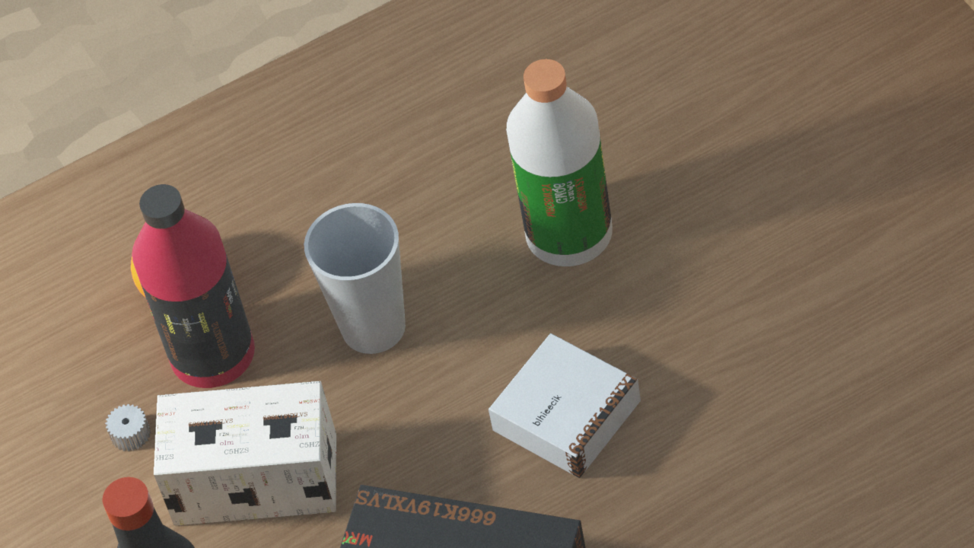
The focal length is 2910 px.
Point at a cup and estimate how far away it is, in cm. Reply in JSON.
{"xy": [359, 274], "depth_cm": 220.0}
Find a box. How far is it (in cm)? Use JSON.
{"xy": [564, 405], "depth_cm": 211.6}
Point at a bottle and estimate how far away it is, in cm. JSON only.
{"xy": [558, 169], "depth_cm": 212.9}
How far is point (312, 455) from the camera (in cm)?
206.7
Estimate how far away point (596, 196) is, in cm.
217.7
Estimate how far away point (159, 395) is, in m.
2.11
